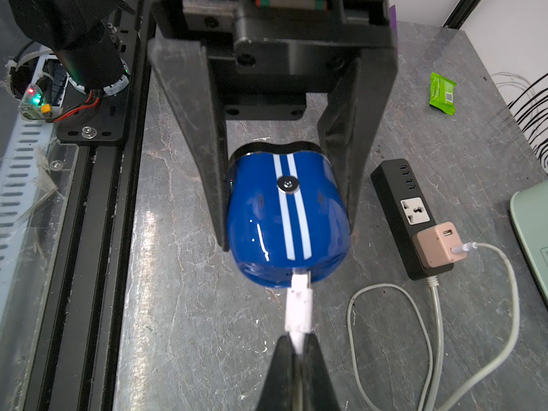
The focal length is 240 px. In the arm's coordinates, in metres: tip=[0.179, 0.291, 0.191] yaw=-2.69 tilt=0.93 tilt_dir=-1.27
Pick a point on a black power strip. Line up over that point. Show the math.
Black power strip: pixel (407, 212)
Where the gripper would land: (263, 338)
Gap right in the picture ≈ 0.182 m
Gap up in the picture ≈ 0.144 m
Picture right, in the arm's axes = (cos(yaw), sin(yaw)) = (cos(-2.69), sin(-2.69)) = (-0.900, -0.436)
Picture up, in the arm's axes = (-sin(yaw), cos(yaw)) = (0.436, -0.900)
Move = gap right × picture right + gap up × picture up = 0.182 × (-0.900, -0.436) + 0.144 × (0.436, -0.900) = (-0.101, -0.209) m
Target = tip + move = (0.179, 0.291) + (-0.101, -0.209) = (0.078, 0.082) m
Distance to move = √((-0.101)² + (-0.209)²) = 0.232 m
Already lined up (within 0.02 m)? 0.232 ≥ 0.02, so no
